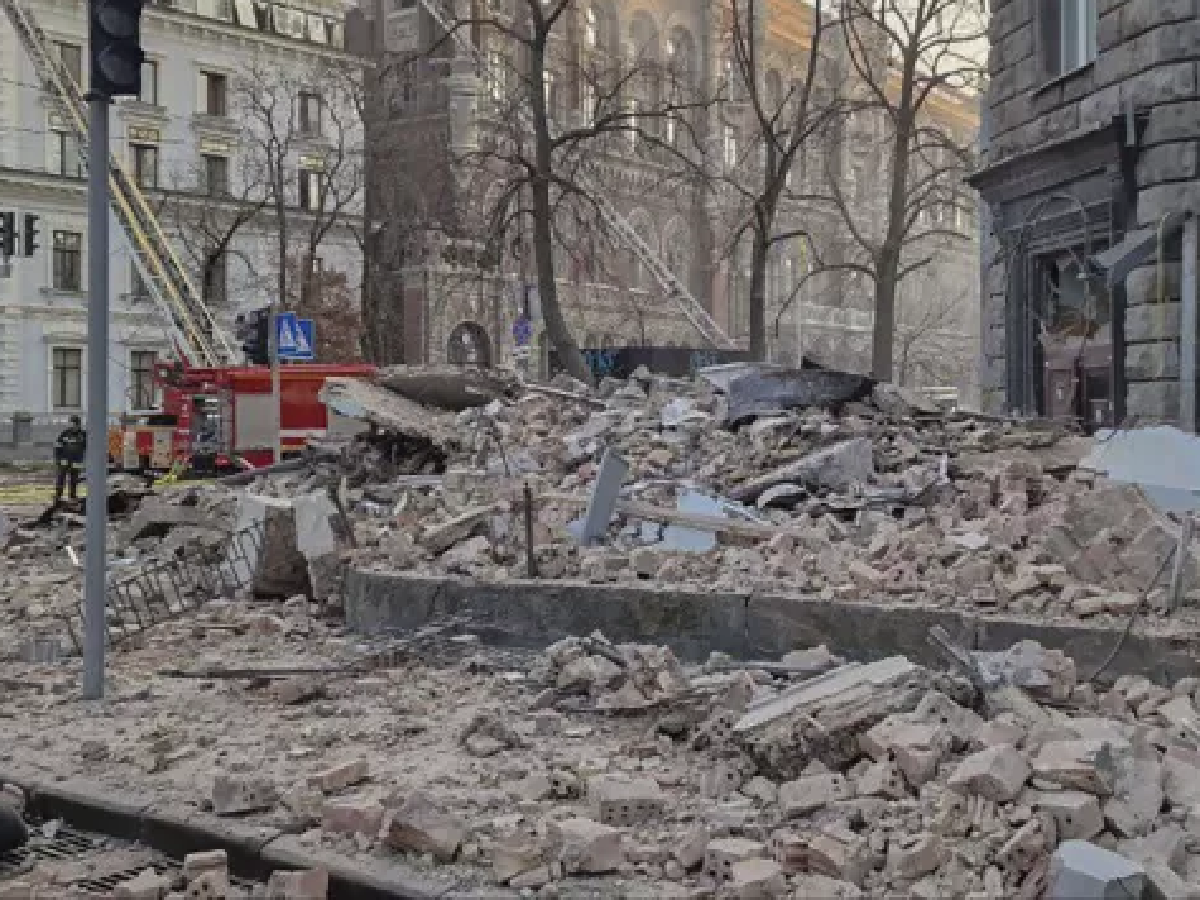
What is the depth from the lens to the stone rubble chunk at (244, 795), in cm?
556.2
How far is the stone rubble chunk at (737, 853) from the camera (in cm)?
461.9
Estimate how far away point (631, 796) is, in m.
5.23
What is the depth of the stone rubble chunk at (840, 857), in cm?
448.0
